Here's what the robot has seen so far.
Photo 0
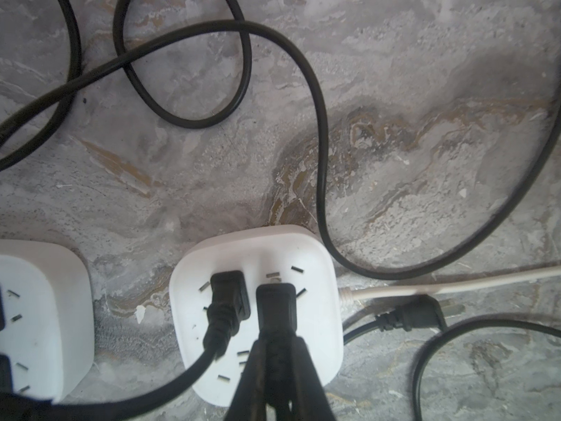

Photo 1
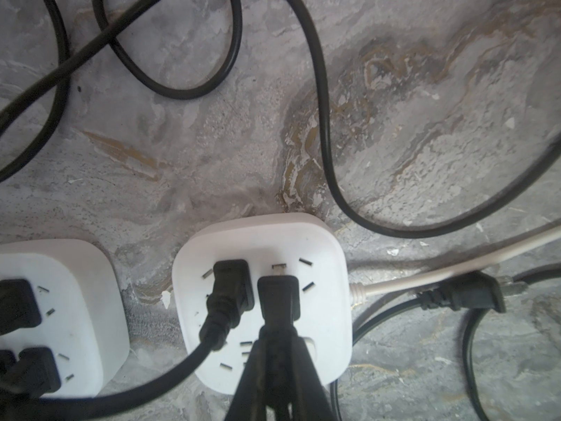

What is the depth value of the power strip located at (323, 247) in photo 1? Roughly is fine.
12 centimetres.

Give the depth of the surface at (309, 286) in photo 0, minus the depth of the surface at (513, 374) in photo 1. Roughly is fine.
-3 centimetres.

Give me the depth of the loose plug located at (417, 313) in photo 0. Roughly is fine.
15 centimetres.

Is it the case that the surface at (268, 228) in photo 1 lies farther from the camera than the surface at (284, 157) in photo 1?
Nope.

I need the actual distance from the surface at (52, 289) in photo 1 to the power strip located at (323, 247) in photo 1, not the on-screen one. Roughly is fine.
15 centimetres.

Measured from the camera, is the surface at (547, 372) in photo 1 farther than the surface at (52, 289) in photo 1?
Yep.

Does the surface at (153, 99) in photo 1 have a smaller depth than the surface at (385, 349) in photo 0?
Yep.

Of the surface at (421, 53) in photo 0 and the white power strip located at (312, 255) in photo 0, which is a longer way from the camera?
The surface at (421, 53) in photo 0.

